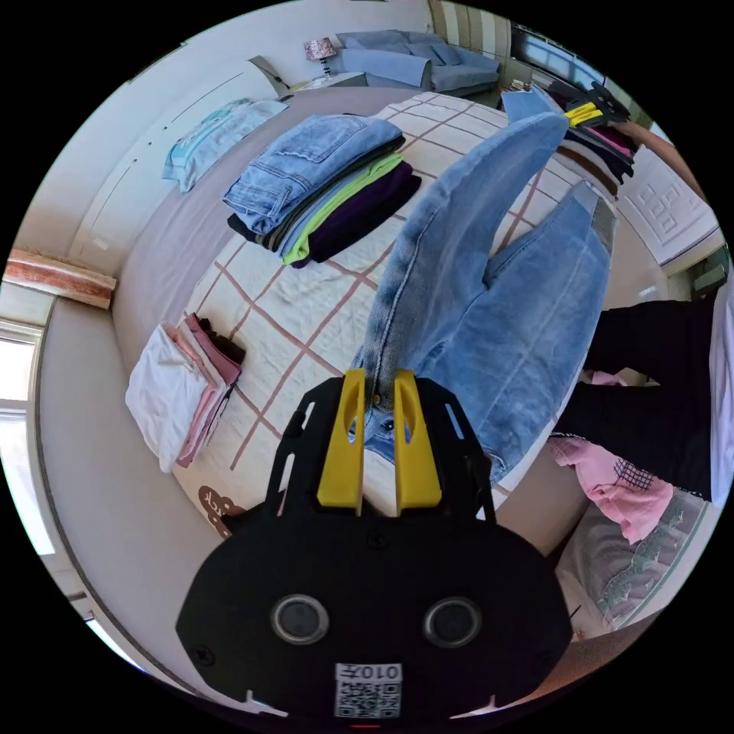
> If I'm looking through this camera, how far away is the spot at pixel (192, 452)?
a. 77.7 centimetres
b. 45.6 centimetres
b. 45.6 centimetres
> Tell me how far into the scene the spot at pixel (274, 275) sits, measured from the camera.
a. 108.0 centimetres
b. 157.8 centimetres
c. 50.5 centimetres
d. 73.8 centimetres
c. 50.5 centimetres
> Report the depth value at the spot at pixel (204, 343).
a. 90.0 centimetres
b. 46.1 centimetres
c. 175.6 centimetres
b. 46.1 centimetres
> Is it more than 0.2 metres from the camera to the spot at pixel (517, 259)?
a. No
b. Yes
b. Yes
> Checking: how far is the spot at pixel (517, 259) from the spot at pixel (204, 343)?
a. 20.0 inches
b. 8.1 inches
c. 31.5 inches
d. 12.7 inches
c. 31.5 inches
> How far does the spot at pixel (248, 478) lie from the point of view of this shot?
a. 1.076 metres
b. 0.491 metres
b. 0.491 metres
